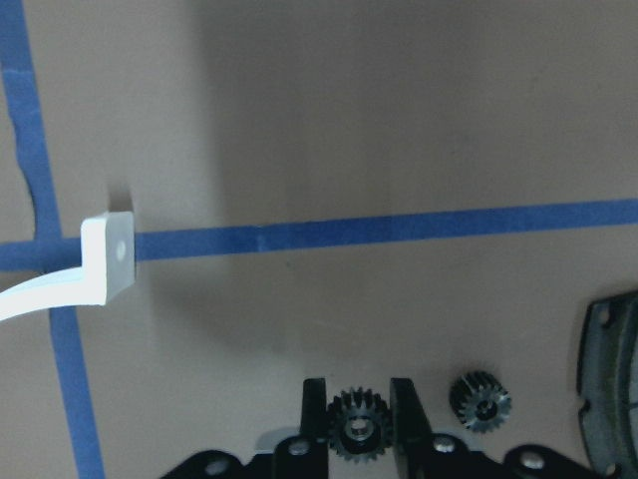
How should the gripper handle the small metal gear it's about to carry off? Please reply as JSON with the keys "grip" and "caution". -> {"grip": "hold it by opposite sides with light, even pressure", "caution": "avoid scraping or chipping the teeth"}
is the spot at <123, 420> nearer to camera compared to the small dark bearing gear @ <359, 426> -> No.
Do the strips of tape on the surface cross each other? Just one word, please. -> Yes
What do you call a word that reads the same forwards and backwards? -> A palindrome
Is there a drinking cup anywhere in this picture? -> No, there isn't.
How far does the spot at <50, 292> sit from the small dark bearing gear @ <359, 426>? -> 0.105 meters.
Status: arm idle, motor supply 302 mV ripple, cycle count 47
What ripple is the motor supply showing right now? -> 302 mV
